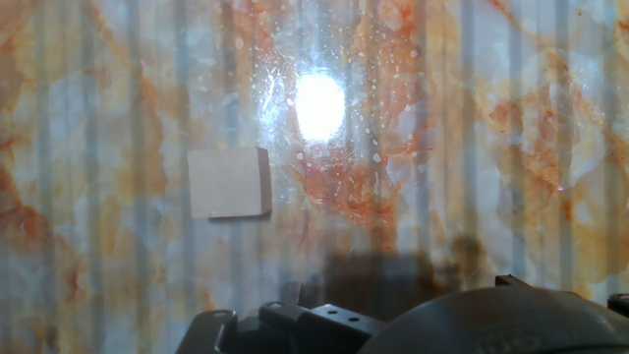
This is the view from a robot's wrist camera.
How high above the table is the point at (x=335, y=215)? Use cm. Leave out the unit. 0.0
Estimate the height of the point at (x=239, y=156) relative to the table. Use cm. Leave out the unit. 6.2
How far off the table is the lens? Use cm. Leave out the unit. 42.8
